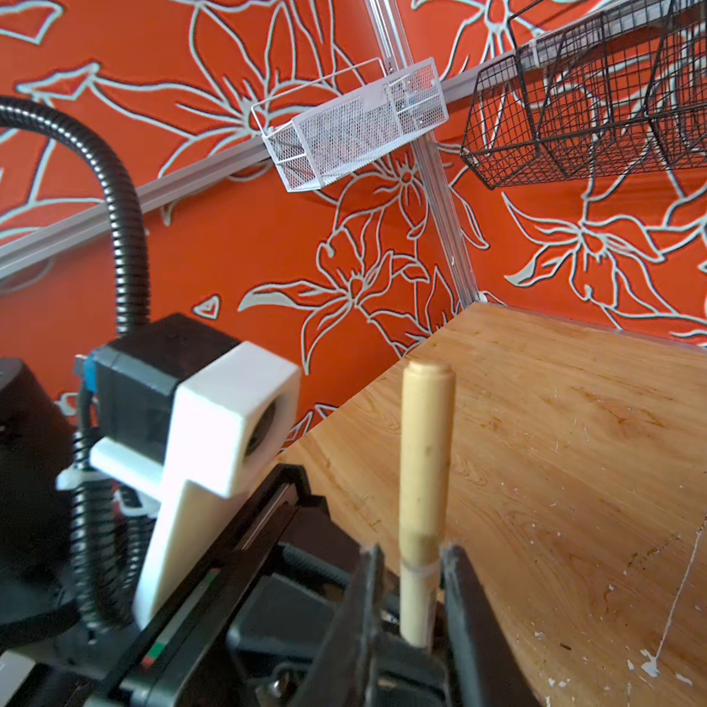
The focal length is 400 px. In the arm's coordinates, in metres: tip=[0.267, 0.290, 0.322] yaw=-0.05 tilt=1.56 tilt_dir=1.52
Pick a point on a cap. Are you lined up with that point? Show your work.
Cap: at (426, 458)
Spot straight below the gripper: below the picture
Offset right in the picture: about 0.011 m
Offset up in the picture: about 0.012 m
Picture right, in the arm's axes = (cos(yaw), sin(yaw)) = (cos(-0.05), sin(-0.05)) = (0.999, -0.050)
Picture up, in the arm's axes = (-sin(yaw), cos(yaw)) = (0.050, 0.999)
Move = offset right * picture right + offset up * picture up = 0.011 * (0.999, -0.050) + 0.012 * (0.050, 0.999) = (0.012, 0.011) m
New position = tip + move = (0.267, 0.290) + (0.012, 0.011) = (0.279, 0.301) m
Length of the move = sqrt(0.012^2 + 0.011^2) = 0.016 m
Lined up (within 0.02 m)? 0.016 < 0.02, so yes
